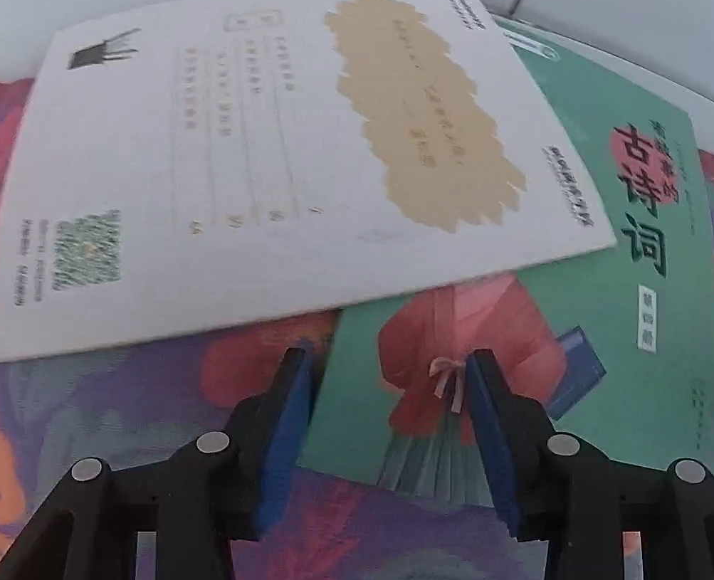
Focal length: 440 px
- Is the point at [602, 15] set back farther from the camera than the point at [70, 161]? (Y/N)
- Y
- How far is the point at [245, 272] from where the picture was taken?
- 13 cm
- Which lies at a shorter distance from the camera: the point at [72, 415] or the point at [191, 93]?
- The point at [72, 415]
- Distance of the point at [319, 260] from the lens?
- 14 cm
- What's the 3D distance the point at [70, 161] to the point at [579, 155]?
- 21 cm
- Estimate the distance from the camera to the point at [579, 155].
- 17 cm
